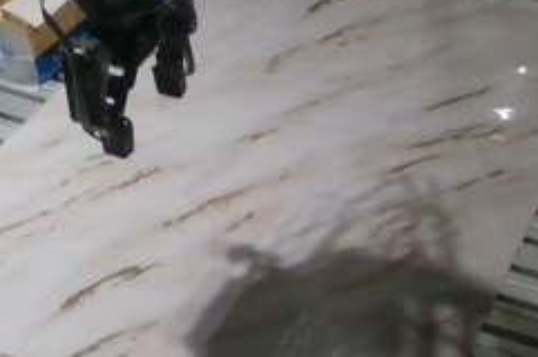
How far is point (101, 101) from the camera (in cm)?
75.9
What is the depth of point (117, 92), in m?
0.775
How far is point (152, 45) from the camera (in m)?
0.801
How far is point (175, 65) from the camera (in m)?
0.849
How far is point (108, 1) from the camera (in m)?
0.726
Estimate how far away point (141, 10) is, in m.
0.736
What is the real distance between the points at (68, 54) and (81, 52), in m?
0.010
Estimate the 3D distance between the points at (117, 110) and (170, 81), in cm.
9.9
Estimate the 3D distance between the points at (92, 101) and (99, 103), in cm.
0.6
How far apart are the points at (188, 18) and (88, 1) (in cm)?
12.1
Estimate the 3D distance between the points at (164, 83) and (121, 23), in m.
0.119
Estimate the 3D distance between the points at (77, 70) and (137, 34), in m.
0.057
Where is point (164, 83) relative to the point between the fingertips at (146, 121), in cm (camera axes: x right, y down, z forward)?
1.2, -3.7, 2.1
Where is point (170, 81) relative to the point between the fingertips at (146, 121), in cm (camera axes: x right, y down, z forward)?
1.9, -3.7, 1.6
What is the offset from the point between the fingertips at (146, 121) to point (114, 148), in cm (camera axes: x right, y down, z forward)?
-1.9, 3.0, -4.3
